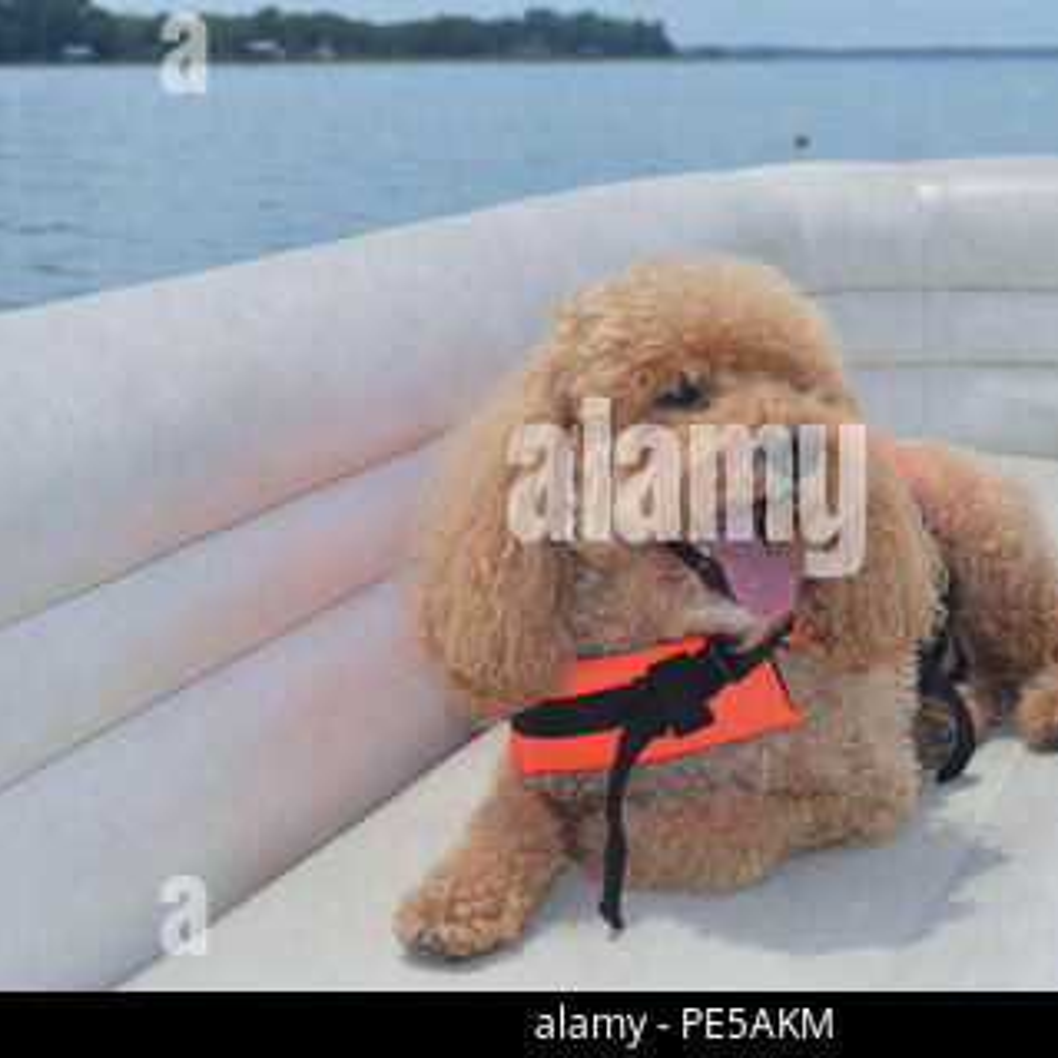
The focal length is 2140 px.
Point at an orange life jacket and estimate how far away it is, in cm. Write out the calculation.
Position in the image: (651, 718)
Edge pixels: (522, 771), (797, 638)
Size in pixels = √((797 - 522)² + (771 - 638)²) = 305 px
Physical size ≈ 16.4 cm
Depth = focal length · physical size / size in pixels = 2140 · 16.4 / 305 = 115.1 cm
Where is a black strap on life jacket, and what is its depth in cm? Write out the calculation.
Position in the image: (645, 724)
Edge pixels: (598, 910), (787, 618)
Size in pixels = √((787 - 598)² + (910 - 618)²) = 348 px
Physical size ≈ 18.6 cm
Depth = focal length · physical size / size in pixels = 2140 · 18.6 / 348 = 114.4 cm
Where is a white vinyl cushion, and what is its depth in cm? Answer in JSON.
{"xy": [963, 840], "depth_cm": 121.1}
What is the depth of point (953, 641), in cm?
139.7
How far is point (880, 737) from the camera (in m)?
1.210
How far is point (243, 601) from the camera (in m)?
1.217
